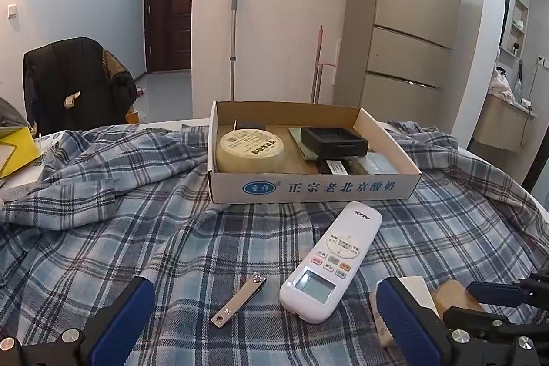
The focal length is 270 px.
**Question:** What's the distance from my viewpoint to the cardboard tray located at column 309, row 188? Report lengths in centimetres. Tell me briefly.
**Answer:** Depth: 26.0 centimeters.

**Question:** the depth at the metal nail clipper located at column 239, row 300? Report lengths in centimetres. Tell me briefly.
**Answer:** 18.0 centimeters or so.

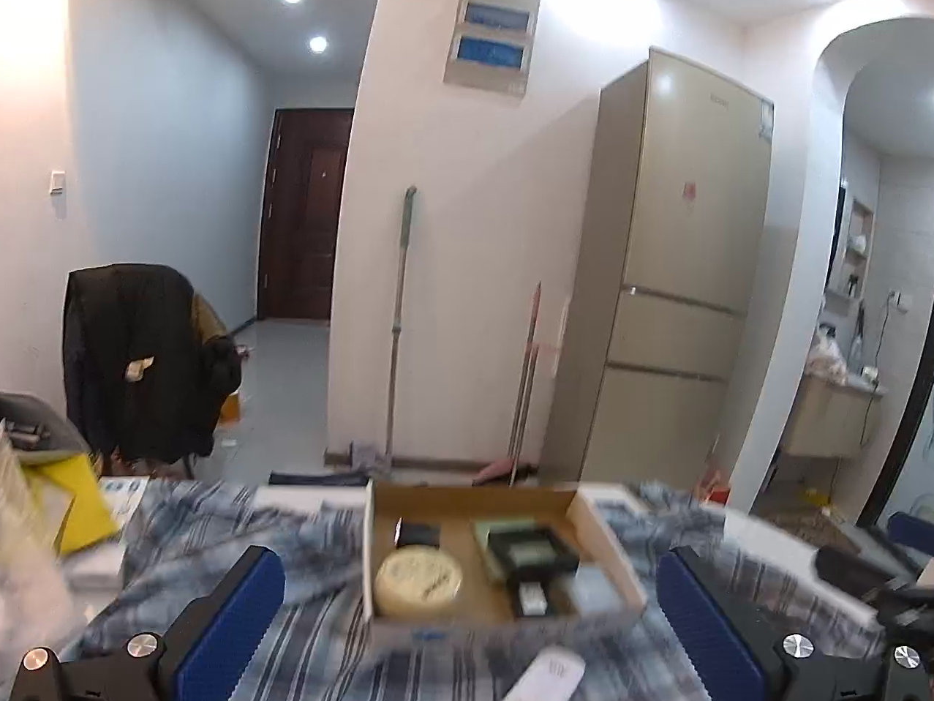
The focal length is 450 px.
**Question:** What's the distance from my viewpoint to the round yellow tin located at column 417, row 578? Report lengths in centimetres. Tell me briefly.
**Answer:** Depth: 33.3 centimeters.

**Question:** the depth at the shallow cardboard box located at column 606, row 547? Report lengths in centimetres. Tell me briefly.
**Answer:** 42.4 centimeters or so.

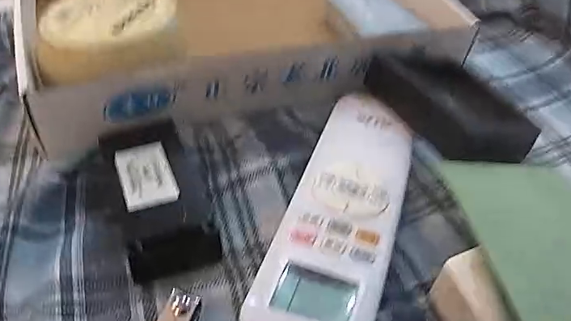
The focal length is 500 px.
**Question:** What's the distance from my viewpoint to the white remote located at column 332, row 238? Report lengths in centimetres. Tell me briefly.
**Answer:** Depth: 16.8 centimeters.

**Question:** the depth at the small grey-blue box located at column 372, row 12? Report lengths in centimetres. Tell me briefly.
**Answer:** 27.5 centimeters or so.

